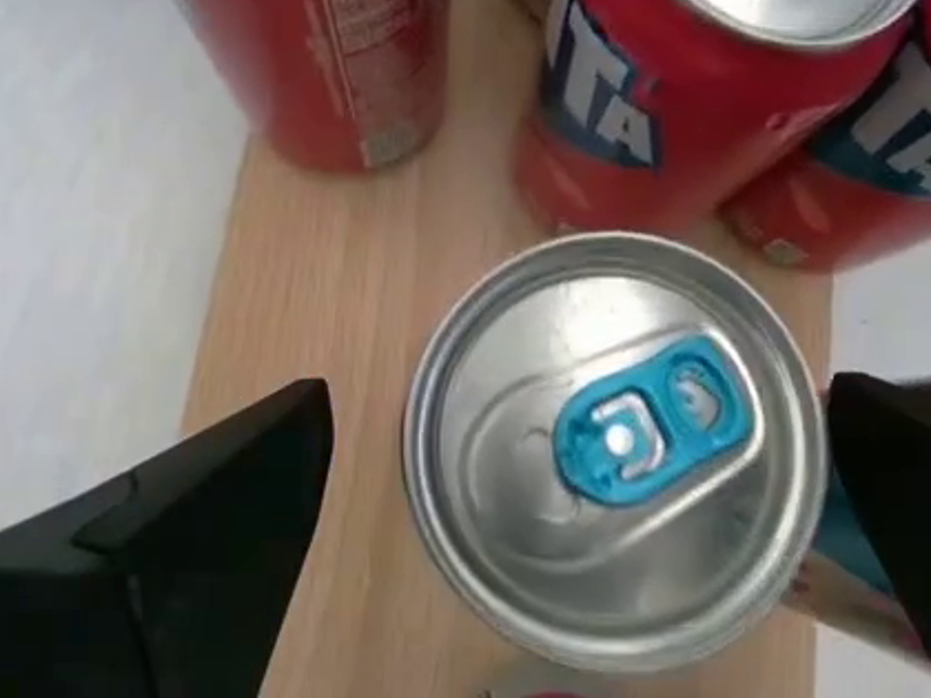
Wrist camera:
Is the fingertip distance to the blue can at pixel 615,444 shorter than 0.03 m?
yes

